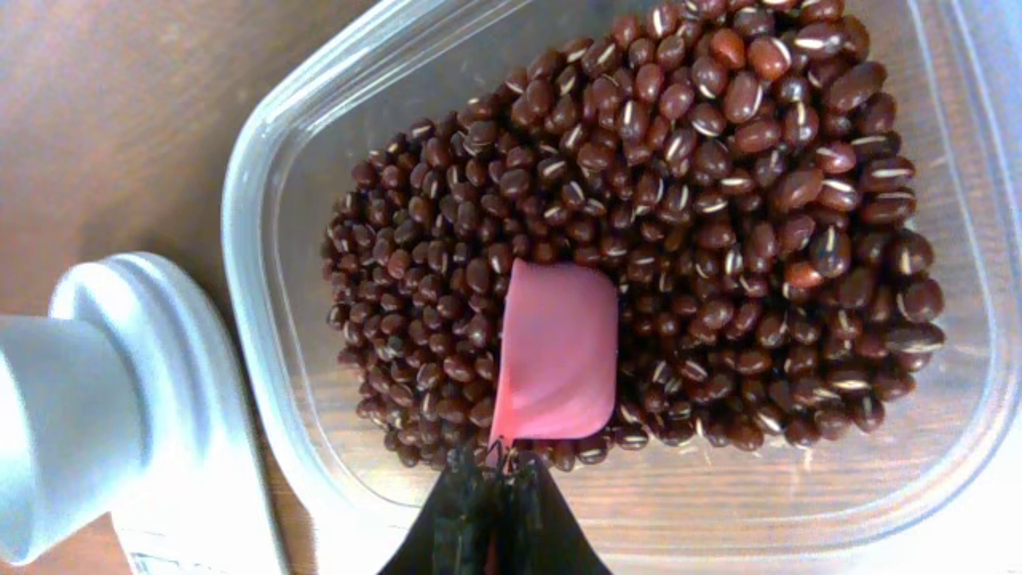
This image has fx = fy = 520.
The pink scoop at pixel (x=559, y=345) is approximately 2.3 cm in width.
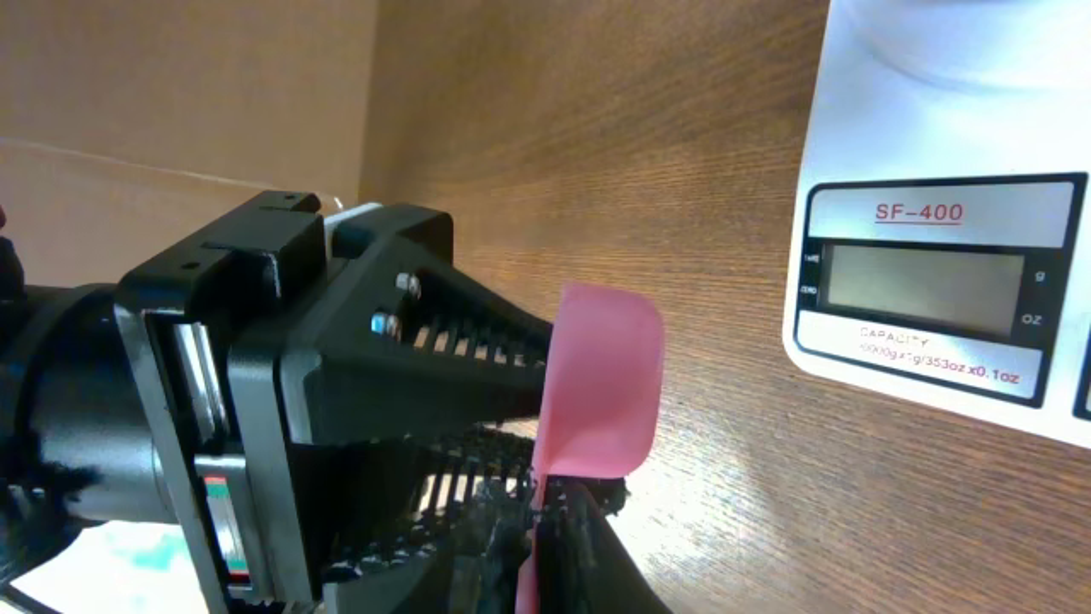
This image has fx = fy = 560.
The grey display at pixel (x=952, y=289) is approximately 1.9 cm in width.
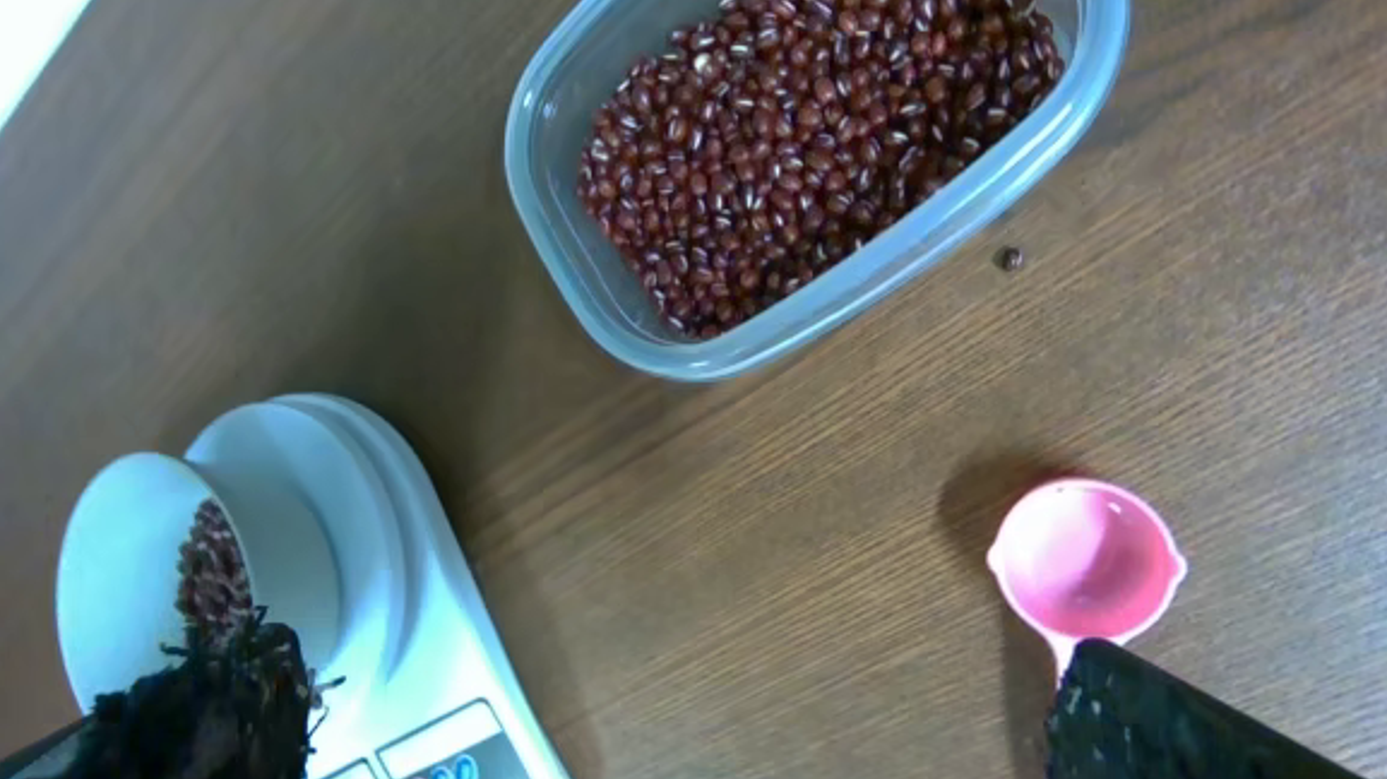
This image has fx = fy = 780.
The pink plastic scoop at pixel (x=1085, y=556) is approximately 4.5 cm in width.
